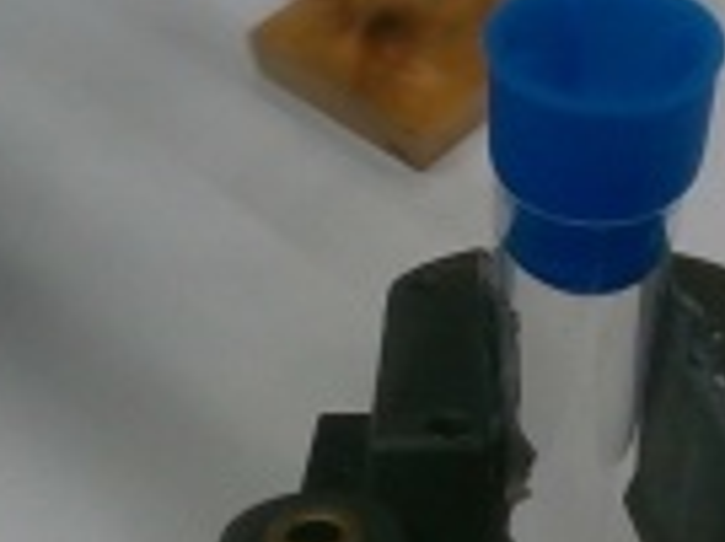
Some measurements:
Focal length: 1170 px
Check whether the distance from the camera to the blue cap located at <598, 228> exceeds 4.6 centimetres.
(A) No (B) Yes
(B) Yes

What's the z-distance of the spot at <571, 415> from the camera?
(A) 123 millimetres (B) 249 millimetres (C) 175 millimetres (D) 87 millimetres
(D) 87 millimetres

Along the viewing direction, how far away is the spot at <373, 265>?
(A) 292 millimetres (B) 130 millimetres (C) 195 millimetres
(A) 292 millimetres

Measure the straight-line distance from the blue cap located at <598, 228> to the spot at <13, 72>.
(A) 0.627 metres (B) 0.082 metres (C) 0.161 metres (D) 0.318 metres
(D) 0.318 metres

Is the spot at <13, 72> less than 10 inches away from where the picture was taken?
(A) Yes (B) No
(B) No

